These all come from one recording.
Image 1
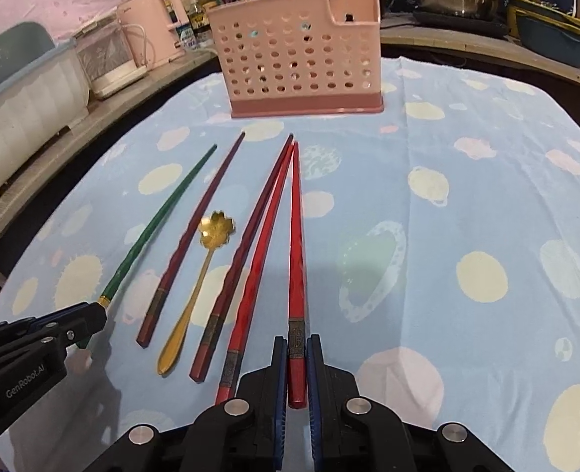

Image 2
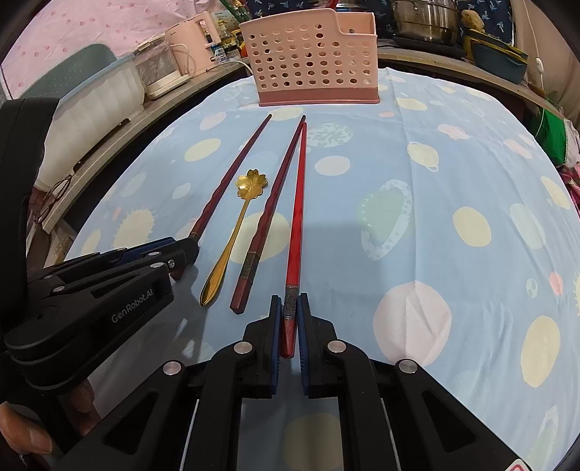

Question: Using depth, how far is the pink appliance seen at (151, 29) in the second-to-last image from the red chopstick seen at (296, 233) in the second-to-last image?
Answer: Roughly 32.1 inches

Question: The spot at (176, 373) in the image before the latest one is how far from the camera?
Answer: Roughly 5.9 inches

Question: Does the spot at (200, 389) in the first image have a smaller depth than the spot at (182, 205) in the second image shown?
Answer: Yes

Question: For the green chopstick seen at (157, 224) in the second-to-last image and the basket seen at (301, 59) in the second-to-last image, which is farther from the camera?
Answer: The basket

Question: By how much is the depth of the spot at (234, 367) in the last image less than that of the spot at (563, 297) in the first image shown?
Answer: 2.7 inches

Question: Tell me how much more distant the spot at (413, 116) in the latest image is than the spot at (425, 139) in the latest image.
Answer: Roughly 1.3 inches

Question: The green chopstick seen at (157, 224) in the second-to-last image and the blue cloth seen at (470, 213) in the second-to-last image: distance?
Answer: Roughly 9.5 inches

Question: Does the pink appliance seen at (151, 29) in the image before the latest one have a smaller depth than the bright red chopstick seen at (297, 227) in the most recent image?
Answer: No

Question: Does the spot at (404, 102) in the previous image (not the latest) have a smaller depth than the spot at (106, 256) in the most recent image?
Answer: No

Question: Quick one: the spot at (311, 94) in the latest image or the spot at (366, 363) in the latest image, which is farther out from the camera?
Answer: The spot at (311, 94) in the latest image

